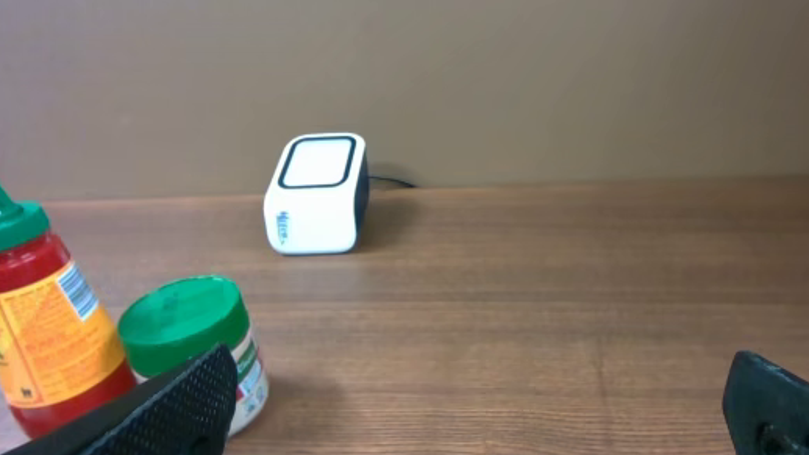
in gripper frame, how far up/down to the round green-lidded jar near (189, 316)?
Down 4.5 inches
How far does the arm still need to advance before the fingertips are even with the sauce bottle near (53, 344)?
5.5 inches
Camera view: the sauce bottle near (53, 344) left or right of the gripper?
Left
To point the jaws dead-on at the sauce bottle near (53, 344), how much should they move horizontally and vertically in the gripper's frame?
Left 9.1 inches and down 4.7 inches
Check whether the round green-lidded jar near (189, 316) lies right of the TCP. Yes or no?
No
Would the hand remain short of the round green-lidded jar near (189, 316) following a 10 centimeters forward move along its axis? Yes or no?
Yes
